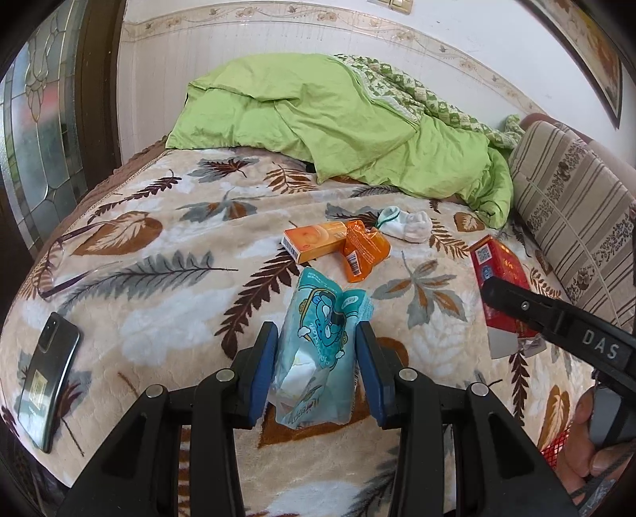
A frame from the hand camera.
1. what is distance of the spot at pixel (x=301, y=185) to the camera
roughly 51.3 centimetres
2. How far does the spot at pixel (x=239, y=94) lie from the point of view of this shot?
roughly 49.8 centimetres
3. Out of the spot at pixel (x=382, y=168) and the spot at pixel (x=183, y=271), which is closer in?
the spot at pixel (x=183, y=271)
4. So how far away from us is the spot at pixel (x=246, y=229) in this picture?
roughly 34.2 centimetres
